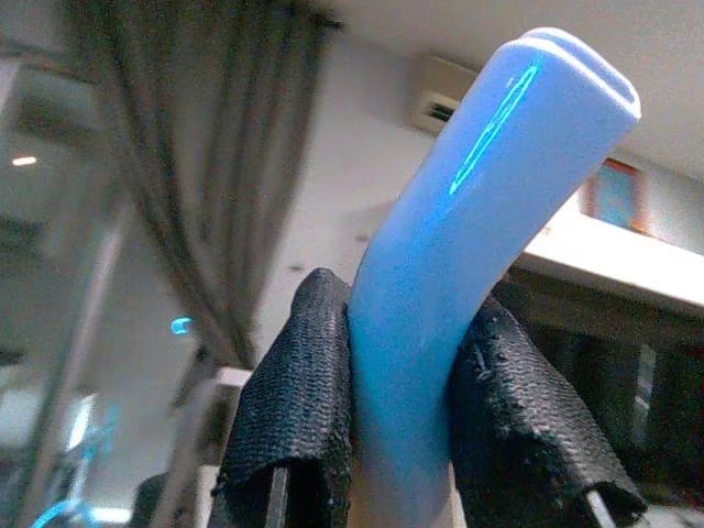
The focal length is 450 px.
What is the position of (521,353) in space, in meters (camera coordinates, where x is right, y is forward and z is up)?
(0.025, 0.066, -0.014)

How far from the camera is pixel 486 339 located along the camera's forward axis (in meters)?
0.070

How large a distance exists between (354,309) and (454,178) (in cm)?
2.7

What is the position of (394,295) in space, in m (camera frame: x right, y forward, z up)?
(0.007, 0.070, -0.006)

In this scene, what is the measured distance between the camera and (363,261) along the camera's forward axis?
0.265 feet

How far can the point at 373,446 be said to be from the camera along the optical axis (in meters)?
0.076

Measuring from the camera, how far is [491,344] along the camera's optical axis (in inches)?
2.72

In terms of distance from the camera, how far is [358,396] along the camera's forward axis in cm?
7.3

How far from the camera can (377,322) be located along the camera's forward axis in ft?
0.232

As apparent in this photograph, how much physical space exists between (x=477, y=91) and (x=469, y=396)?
4.7cm

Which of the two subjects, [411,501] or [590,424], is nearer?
[590,424]

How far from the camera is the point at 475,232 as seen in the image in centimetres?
6.9

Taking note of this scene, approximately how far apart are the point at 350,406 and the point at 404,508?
0.024 meters

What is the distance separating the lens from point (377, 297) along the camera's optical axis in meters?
0.071

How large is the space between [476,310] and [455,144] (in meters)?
0.027

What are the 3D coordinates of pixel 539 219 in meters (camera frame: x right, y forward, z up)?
(0.030, 0.073, 0.007)

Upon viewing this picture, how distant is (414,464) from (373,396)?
0.56 inches

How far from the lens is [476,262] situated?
7.0cm

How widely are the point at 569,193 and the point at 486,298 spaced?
0.074 feet
